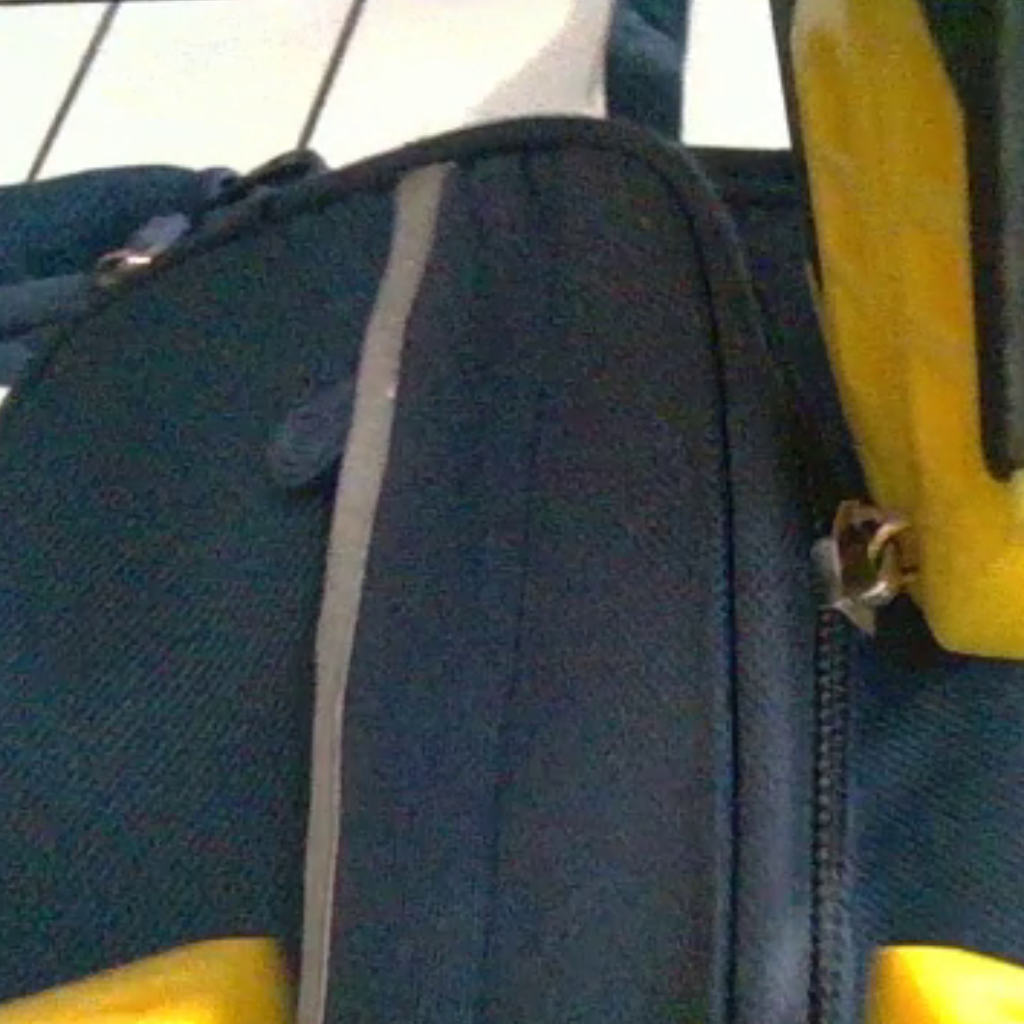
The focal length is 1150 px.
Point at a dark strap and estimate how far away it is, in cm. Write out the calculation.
Position in the image: (643, 67)
Edges: (615, 7), (687, 13)
Size in the image = sqrt((687 - 615)**2 + (13 - 7)**2) = 72 px
Physical size ~ 2.1 cm
Distance = focal length * physical size / size in the image = 1150 * 2.1 / 72 = 33.5 cm
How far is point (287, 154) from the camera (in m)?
0.341
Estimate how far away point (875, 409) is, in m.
0.110
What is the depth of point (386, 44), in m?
0.360
